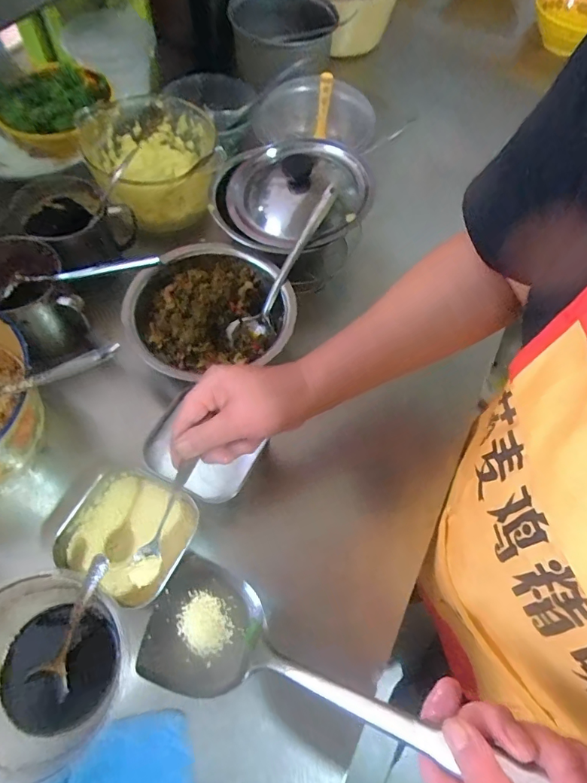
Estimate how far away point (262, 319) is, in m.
0.53
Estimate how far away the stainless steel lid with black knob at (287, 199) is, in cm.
57.9
